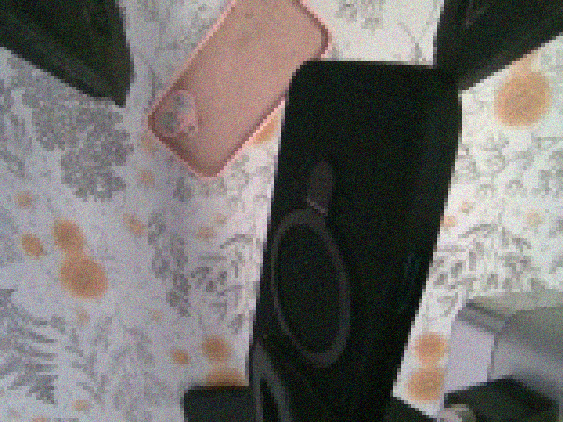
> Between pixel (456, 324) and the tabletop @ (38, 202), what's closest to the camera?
Pixel (456, 324), I think.
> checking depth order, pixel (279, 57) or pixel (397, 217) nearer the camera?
Pixel (397, 217).
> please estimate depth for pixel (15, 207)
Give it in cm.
I'd estimate 34.1 cm.
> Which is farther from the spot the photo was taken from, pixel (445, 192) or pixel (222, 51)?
Pixel (222, 51), by depth.
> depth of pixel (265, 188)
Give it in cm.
31.5 cm or so.
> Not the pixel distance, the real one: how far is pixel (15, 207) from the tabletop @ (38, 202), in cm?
I'd say 2.4 cm.
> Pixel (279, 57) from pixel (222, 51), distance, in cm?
My estimate is 4.4 cm.
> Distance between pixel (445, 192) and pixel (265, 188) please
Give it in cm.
Looks like 22.5 cm.
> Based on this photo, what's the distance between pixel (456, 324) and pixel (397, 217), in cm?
approx 3.2 cm
